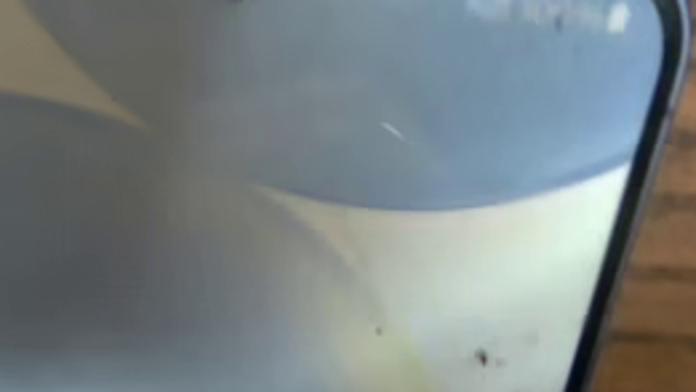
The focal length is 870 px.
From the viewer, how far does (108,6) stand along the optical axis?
0.236 feet

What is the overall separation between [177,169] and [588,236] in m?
0.041

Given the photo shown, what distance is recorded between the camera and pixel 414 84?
80mm

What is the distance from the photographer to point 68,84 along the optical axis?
7.3 centimetres

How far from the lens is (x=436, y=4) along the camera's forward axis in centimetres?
7.9

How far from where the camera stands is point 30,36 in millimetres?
71

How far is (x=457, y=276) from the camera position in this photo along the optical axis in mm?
87

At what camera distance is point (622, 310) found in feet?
0.313

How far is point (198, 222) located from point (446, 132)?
0.94 inches

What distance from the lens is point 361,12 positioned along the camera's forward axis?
0.254 ft

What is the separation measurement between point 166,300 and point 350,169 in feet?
0.069

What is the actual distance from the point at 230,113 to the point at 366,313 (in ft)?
0.079

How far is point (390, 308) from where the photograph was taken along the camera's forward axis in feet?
0.284

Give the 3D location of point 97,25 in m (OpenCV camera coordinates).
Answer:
(-0.021, -0.014, 0.072)

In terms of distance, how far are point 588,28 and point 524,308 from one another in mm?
27

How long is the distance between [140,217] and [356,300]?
0.074 ft

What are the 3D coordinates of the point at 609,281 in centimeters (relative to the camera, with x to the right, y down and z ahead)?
(2.6, 0.9, 9.2)

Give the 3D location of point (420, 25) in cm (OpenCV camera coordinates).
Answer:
(0.6, -1.5, 7.9)
